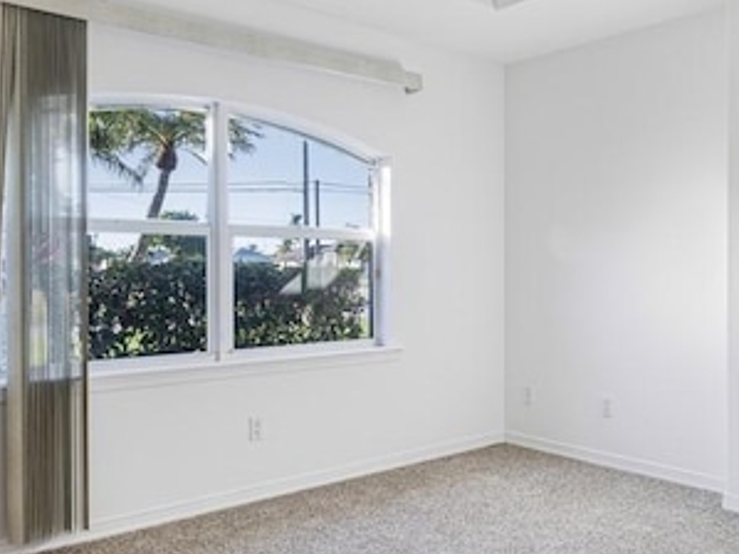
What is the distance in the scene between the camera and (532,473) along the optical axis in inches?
170

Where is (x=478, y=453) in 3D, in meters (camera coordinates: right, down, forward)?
(0.71, 1.14, 4.85)

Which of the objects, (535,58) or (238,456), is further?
(535,58)

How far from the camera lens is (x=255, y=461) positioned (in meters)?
4.14

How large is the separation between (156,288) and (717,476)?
9.96 ft

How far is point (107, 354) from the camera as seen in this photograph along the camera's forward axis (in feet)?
12.7

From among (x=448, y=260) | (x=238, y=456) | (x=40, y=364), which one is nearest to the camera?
(x=40, y=364)

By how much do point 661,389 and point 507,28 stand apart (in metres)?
2.25

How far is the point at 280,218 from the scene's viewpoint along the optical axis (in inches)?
173

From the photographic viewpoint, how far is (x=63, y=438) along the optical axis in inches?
137

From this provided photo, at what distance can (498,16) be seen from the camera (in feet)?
13.6

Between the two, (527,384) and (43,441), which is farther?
(527,384)

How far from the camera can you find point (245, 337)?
4291mm

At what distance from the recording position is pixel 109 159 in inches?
154

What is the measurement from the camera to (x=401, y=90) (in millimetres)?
4665

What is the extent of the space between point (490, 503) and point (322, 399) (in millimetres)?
1125

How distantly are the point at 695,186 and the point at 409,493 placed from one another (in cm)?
227

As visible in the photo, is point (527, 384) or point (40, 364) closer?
point (40, 364)

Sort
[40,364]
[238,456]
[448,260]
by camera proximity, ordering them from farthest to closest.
[448,260], [238,456], [40,364]

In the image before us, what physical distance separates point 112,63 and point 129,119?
285 millimetres

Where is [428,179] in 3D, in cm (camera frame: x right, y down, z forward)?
(39, -61, 480)

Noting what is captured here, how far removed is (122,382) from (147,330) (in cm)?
32

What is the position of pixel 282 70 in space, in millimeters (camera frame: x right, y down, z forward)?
(-419, -1084, 4250)
